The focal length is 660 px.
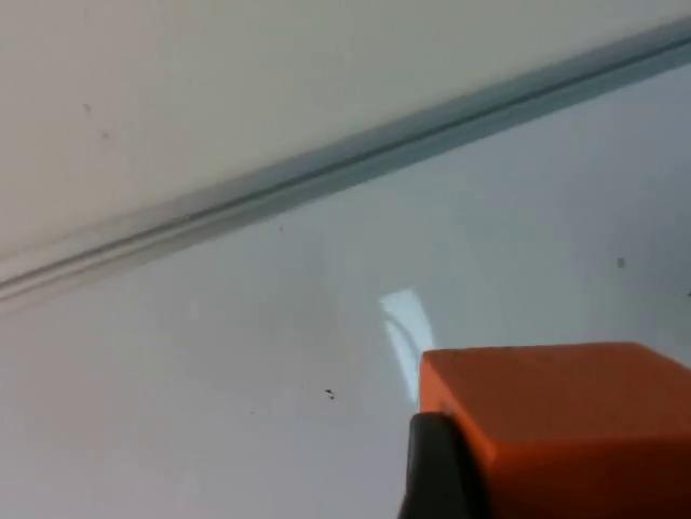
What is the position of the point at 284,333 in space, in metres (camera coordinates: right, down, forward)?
(-0.025, 0.024, 0.252)

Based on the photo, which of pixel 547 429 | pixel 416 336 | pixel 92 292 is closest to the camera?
pixel 547 429

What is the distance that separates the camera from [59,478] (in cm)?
23.8

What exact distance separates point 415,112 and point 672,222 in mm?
122

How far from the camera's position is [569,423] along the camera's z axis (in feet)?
0.342

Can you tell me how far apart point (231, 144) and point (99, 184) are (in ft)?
0.161

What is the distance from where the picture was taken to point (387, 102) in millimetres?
259

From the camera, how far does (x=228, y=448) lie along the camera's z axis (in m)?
0.250

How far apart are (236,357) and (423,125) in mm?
115

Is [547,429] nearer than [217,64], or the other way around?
[547,429]

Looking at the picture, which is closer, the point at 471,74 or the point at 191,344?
the point at 191,344

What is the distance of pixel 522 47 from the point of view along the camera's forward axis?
0.271m

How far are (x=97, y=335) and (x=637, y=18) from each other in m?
0.251

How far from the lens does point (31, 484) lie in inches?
9.30

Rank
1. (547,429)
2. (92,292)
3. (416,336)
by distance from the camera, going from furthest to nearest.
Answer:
(416,336)
(92,292)
(547,429)

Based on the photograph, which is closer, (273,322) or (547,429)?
(547,429)

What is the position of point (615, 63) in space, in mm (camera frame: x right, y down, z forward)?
(111, -86, 278)

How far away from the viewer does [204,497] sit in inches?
9.79

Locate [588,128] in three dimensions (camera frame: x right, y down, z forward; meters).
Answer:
(0.099, -0.059, 0.276)

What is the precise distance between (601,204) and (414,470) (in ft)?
0.716

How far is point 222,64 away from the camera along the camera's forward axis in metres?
0.247

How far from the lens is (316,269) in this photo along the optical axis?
254 millimetres

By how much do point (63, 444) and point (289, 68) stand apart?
0.525 ft
